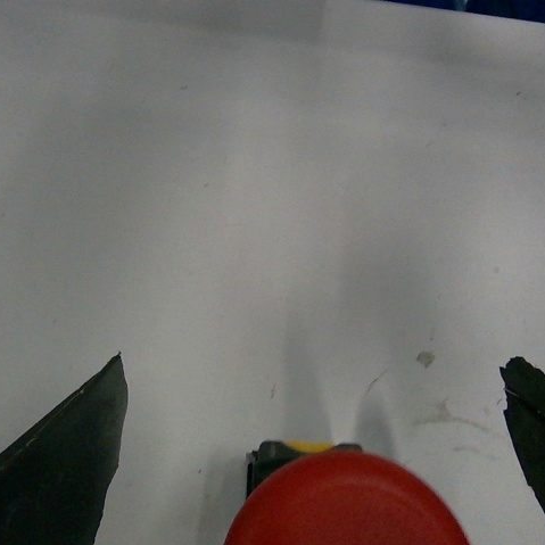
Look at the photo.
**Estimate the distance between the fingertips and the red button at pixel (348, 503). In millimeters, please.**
35

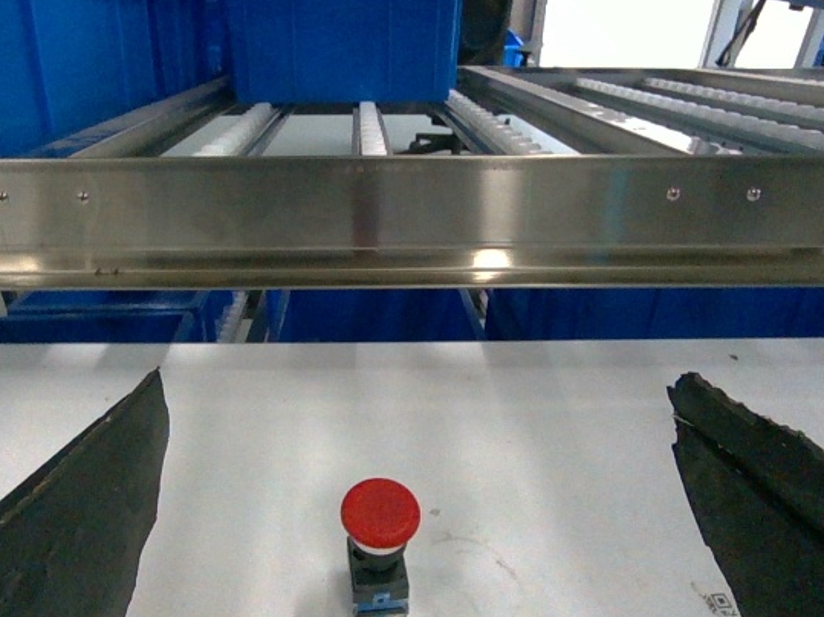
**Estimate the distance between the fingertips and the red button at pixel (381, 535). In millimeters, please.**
207

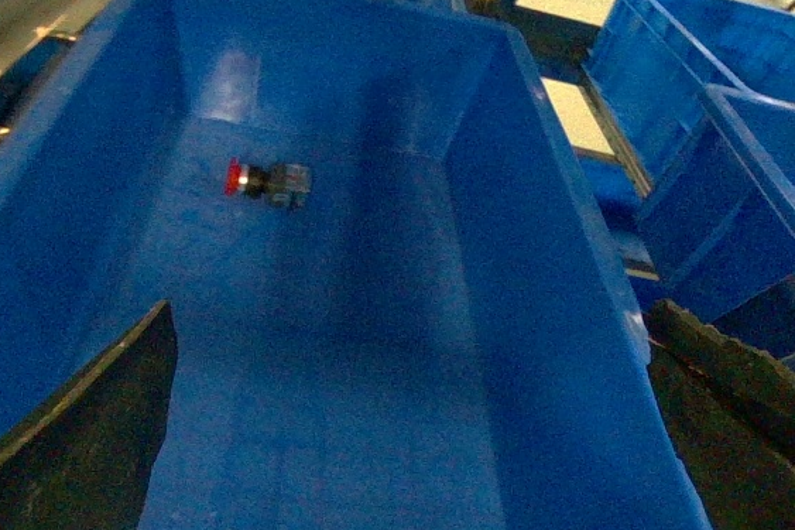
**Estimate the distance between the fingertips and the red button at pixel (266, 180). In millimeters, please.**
450

